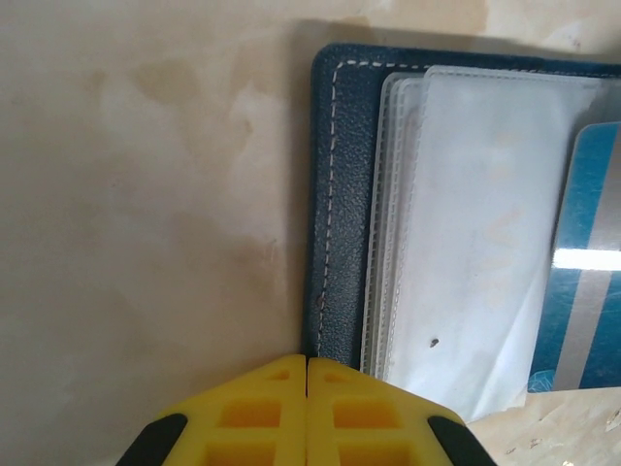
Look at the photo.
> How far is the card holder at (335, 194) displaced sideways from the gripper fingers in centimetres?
right: 0.6
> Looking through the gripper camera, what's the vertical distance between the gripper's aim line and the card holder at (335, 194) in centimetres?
up: 4.5
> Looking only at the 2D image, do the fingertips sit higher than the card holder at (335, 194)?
no
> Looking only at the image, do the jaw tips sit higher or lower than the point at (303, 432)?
higher
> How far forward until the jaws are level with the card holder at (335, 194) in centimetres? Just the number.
0.5
